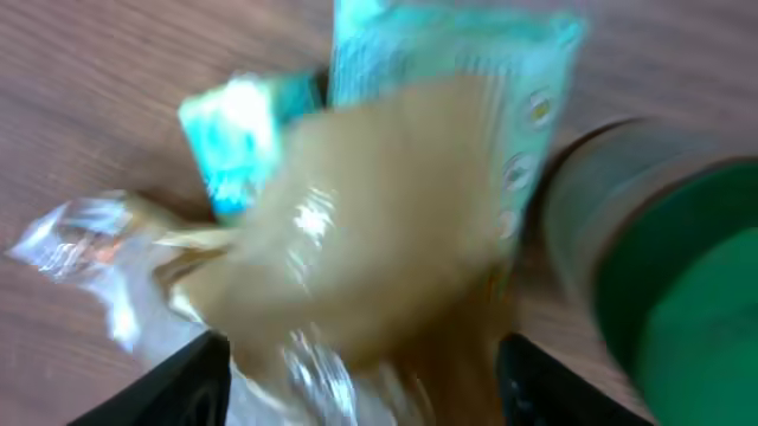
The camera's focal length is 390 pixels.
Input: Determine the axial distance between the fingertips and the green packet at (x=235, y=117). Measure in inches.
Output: 1.8
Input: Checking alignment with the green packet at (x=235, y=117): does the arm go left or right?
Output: left
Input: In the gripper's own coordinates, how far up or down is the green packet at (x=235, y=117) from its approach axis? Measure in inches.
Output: up: 1.9
